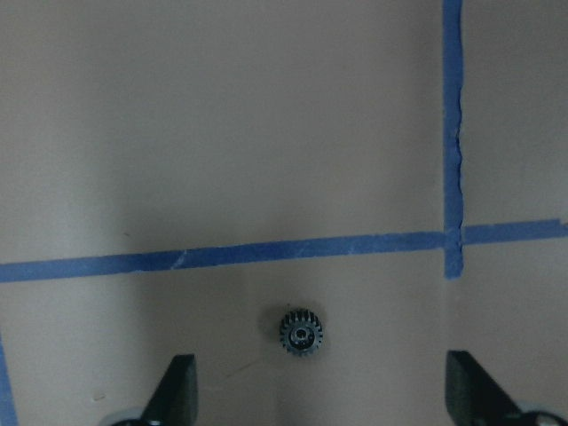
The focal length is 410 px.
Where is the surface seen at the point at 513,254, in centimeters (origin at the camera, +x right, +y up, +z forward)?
(10.6, -2.0, 19.4)

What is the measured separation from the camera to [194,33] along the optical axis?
6.83 inches

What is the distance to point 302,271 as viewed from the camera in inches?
7.57

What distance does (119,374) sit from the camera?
0.199 meters

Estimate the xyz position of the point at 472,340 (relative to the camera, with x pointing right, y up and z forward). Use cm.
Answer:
(8.9, -6.2, 19.8)

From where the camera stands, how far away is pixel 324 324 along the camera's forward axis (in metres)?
0.195

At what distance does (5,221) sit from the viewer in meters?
0.183

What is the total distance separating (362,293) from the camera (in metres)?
0.192

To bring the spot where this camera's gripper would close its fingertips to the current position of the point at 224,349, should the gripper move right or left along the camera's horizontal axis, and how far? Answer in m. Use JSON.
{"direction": "left", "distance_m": 0.042}

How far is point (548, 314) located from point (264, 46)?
18.4 cm

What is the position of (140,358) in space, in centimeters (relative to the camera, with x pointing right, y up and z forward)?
(-7.1, -7.1, 19.8)

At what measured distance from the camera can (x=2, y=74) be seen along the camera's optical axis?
174mm

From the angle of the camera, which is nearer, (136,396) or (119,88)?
(119,88)

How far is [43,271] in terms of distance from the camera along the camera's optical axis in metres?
0.189

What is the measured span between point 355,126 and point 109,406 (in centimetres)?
17.9

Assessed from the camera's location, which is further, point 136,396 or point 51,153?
point 136,396

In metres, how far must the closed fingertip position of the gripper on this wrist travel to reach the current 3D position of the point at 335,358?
0.041

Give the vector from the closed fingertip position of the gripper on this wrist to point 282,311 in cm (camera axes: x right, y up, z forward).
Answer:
(-1.4, 1.1, 3.4)

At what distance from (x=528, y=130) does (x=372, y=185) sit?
7.6 cm

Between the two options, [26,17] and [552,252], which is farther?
[552,252]

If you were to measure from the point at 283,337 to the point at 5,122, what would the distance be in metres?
0.157

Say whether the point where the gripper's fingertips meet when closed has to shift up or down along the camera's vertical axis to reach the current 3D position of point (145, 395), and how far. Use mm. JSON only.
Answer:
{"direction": "down", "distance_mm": 31}

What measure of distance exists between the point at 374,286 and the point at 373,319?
1.6 cm

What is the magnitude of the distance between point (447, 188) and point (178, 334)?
0.143 metres

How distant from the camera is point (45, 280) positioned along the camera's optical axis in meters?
0.190
